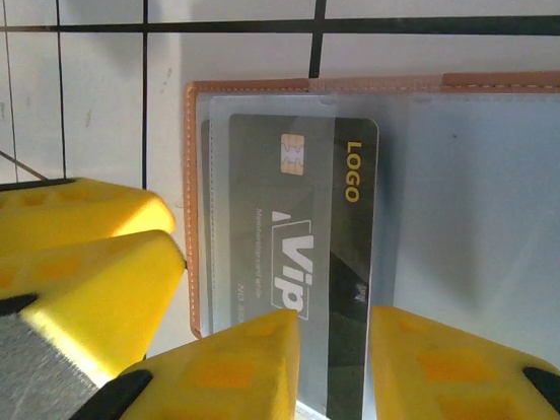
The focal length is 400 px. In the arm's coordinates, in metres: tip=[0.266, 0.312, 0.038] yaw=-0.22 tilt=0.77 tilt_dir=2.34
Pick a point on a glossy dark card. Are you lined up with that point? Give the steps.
Glossy dark card: pixel (303, 228)
Going straight down, the gripper lands at: (365, 310)
Gap right in the picture ~ -0.019 m
Gap up in the picture ~ 0.019 m
Picture right, in the arm's axes = (cos(yaw), sin(yaw)) = (cos(-0.22), sin(-0.22)) = (0.976, -0.218)
Picture up, in the arm's axes = (-sin(yaw), cos(yaw)) = (0.218, 0.976)
Move = gap right * picture right + gap up * picture up = -0.019 * (0.976, -0.218) + 0.019 * (0.218, 0.976) = (-0.014, 0.023) m
New position = tip + move = (0.266, 0.312) + (-0.014, 0.023) = (0.252, 0.335) m
Length of the move = sqrt((-0.014)**2 + 0.023**2) = 0.027 m
Lined up (within 0.02 m)? 0.027 >= 0.02, so no
